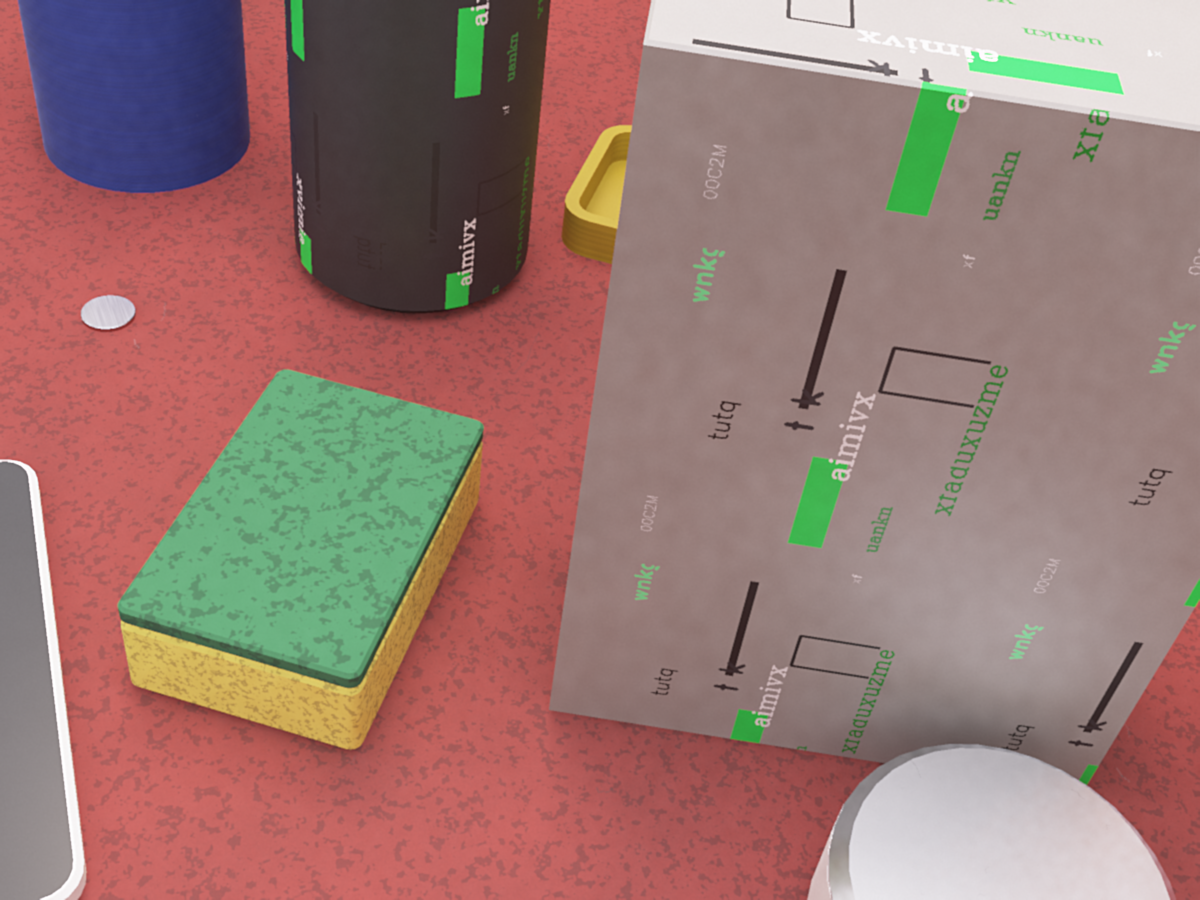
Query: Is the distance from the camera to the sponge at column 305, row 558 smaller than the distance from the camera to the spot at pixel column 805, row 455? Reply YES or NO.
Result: NO.
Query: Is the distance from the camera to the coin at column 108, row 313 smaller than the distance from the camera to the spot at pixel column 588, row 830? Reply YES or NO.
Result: NO.
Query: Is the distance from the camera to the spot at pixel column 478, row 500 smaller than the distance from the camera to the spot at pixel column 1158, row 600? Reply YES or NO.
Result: NO.
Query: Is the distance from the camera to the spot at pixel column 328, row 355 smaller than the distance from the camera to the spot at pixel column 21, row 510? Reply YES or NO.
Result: NO.
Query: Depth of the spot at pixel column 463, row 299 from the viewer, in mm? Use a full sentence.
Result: The z-distance from the camera to the spot at pixel column 463, row 299 is 519 mm.
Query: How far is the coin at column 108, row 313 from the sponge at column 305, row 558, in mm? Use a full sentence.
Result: A straight line from the coin at column 108, row 313 to the sponge at column 305, row 558 would be 164 mm long.
